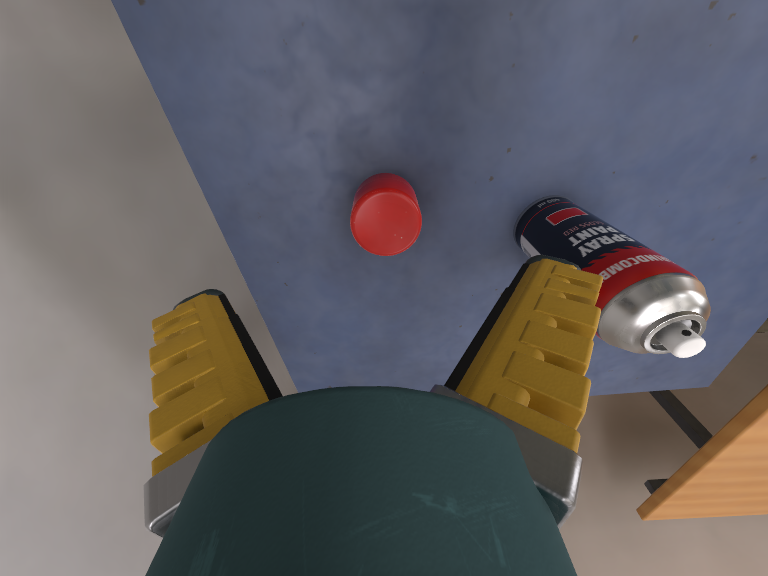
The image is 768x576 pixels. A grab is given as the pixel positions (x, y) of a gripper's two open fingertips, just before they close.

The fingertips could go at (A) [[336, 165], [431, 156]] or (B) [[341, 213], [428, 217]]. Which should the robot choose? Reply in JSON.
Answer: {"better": "B", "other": "slips"}

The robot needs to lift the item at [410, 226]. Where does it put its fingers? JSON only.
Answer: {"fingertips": [[342, 213], [429, 209]]}

